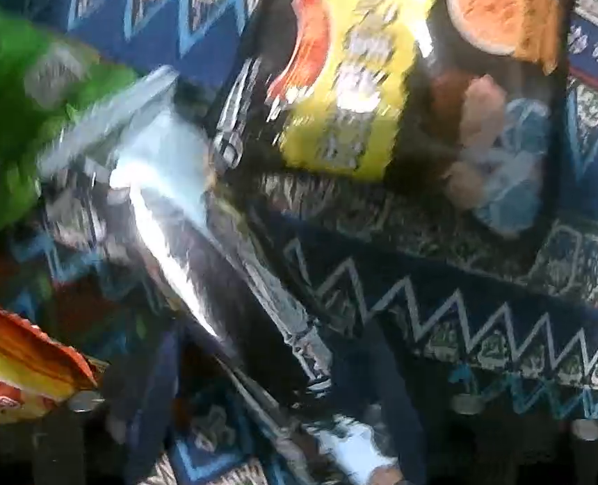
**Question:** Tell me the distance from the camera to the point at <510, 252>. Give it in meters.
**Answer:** 0.120 m

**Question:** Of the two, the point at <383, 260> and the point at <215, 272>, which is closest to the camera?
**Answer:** The point at <215, 272>

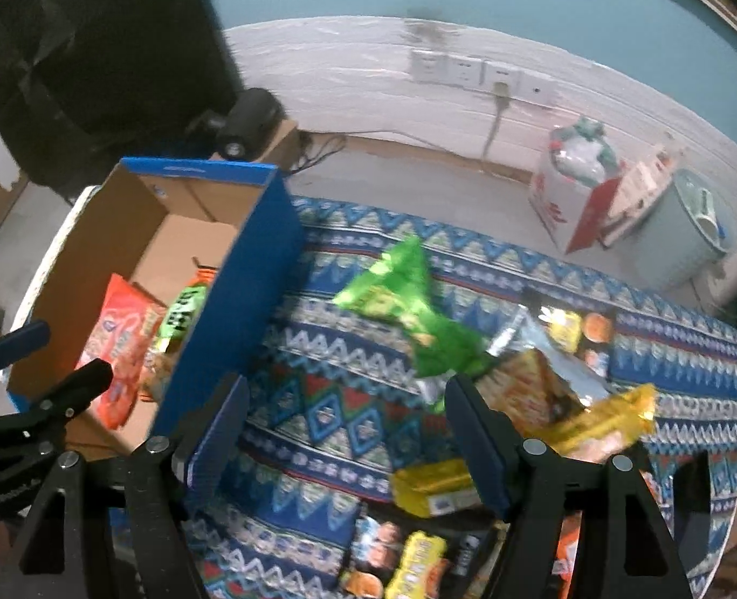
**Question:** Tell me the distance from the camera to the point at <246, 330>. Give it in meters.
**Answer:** 0.243 m

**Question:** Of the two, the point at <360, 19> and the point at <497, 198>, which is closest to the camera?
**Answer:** The point at <360, 19>

